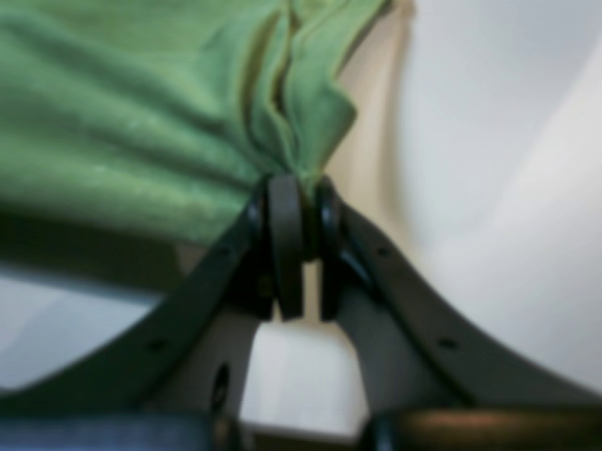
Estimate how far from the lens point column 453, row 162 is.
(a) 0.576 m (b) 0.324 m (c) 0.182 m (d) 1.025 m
(c) 0.182 m
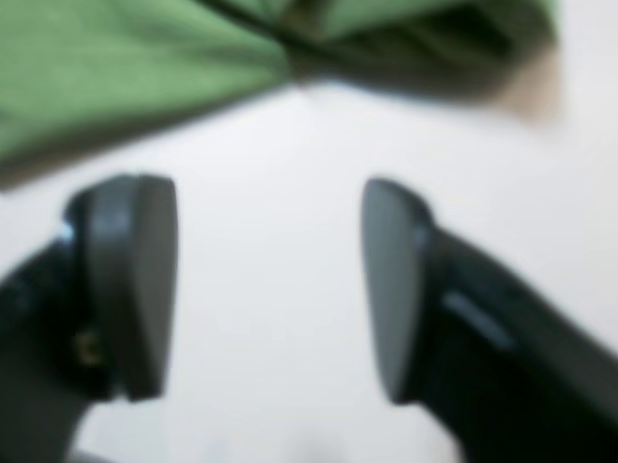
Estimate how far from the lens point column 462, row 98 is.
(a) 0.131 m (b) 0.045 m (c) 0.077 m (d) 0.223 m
(d) 0.223 m
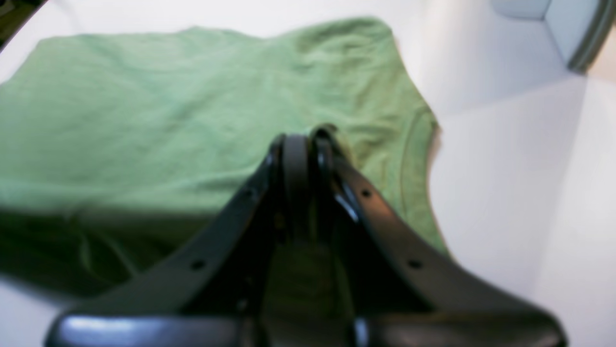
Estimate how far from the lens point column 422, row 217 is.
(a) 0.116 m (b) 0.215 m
(b) 0.215 m
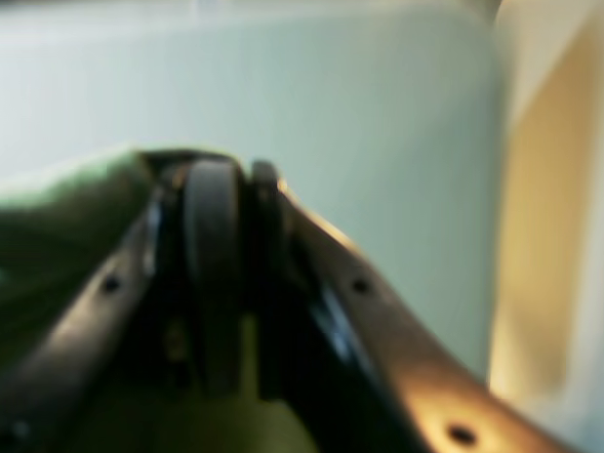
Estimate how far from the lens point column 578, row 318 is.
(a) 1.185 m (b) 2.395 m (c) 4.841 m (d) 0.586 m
(d) 0.586 m
